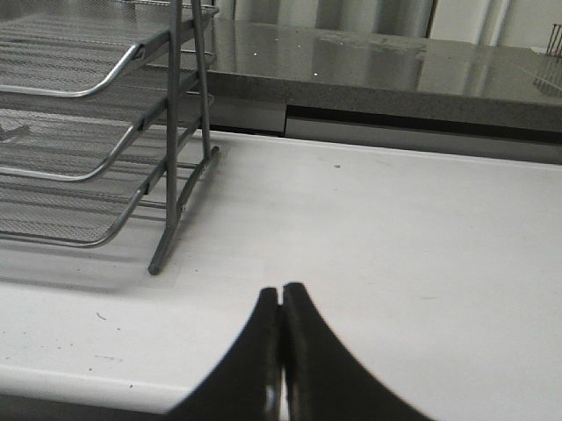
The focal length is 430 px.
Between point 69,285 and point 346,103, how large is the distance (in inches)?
17.91

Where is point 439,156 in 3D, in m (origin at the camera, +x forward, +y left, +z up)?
(0.679, -0.252, 0.068)

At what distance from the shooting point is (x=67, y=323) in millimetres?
330

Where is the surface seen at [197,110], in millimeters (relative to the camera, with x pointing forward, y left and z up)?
(550, 103, 115)

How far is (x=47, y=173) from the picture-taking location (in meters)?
0.320

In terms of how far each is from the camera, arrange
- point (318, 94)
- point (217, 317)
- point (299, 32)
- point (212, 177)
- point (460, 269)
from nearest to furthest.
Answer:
point (217, 317), point (460, 269), point (212, 177), point (318, 94), point (299, 32)

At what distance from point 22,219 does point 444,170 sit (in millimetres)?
539

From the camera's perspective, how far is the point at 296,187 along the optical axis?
554 millimetres

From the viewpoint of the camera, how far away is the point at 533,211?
1.792 feet

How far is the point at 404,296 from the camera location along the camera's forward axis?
0.388m

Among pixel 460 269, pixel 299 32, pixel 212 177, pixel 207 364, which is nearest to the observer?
pixel 207 364

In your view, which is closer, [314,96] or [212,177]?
[212,177]

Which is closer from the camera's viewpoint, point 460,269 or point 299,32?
point 460,269

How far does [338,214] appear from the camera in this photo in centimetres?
50.2

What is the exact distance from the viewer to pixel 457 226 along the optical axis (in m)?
0.499

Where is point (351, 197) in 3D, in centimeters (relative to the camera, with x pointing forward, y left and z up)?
(54.0, -9.2, 0.3)

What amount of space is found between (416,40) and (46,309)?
3.385 ft

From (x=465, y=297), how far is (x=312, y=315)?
0.346 m

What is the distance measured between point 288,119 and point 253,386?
63.6 centimetres

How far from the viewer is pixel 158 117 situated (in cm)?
37.4

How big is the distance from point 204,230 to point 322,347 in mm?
382

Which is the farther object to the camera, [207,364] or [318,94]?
[318,94]

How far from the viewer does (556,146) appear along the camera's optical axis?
0.666 meters
